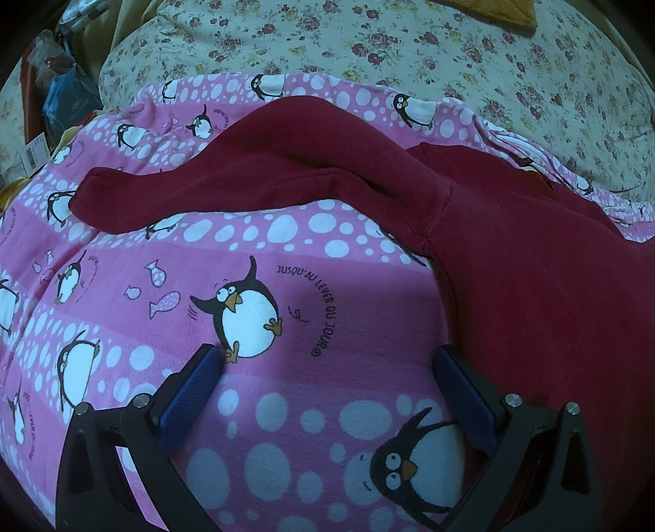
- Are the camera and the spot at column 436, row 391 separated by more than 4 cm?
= Yes
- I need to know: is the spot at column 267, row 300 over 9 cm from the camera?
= Yes
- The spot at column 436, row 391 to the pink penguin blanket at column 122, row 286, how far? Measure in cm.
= 18.6
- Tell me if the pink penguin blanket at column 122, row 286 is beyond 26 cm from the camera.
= No
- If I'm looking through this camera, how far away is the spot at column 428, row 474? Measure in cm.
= 6.6
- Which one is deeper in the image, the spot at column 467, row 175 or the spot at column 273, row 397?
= spot at column 467, row 175
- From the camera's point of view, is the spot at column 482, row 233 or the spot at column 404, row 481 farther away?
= spot at column 482, row 233
